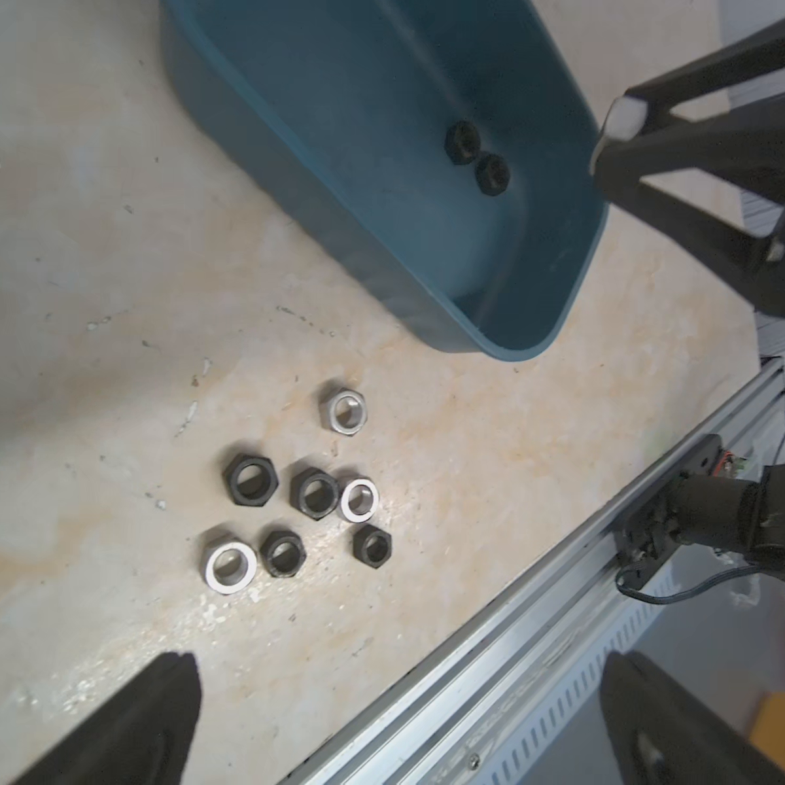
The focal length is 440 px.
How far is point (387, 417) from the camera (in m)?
0.269
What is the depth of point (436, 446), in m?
0.289
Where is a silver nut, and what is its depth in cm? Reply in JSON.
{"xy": [343, 410], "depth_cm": 25.2}
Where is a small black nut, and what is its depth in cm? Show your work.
Position in the image: (313, 497)
Endpoints: (293, 480), (336, 505)
Span in pixels = sqrt((336 - 293)**2 + (505 - 480)**2) = 50 px
Actual span ~ 2.7 cm
Distance = focal length * actual span / span in pixels = 440 * 2.7 / 50 = 23.8 cm
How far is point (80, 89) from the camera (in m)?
0.183
